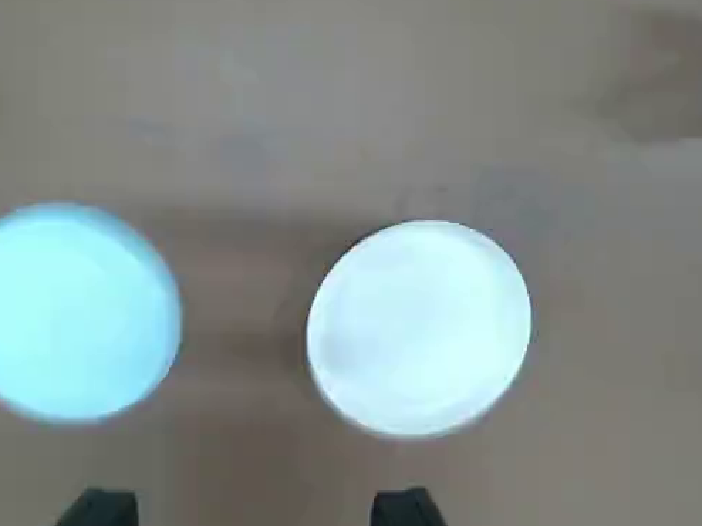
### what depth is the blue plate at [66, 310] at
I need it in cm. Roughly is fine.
41 cm

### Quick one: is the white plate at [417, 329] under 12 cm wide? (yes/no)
no

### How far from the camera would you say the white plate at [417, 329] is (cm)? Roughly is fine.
46 cm

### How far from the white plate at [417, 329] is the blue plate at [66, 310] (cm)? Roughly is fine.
28 cm

